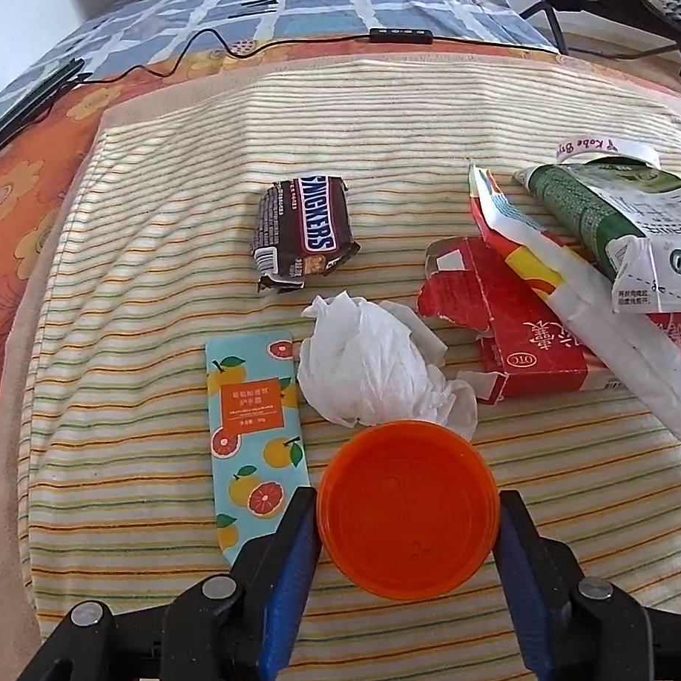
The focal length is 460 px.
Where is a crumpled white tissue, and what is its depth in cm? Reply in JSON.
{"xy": [369, 363], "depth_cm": 15.2}
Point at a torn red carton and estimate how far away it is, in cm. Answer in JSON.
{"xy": [520, 338], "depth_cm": 17.2}
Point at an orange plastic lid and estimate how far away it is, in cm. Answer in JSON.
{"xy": [409, 505], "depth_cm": 11.6}
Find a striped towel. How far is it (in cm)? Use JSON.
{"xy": [477, 141], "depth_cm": 26.6}
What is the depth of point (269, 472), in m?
0.154
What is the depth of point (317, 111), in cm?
26.8
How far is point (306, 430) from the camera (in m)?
0.173
